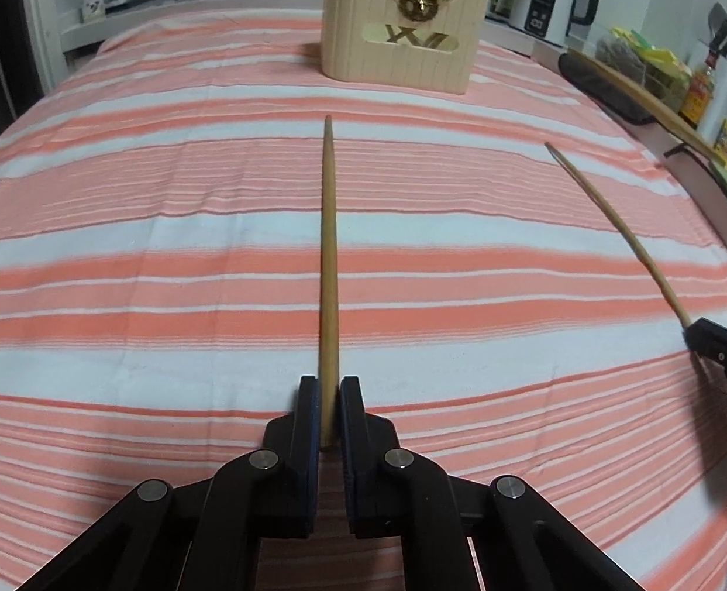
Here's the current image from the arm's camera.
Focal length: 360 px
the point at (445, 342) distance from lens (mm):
147
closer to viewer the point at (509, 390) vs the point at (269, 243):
point at (509, 390)
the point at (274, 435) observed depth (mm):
91
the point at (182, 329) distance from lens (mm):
131
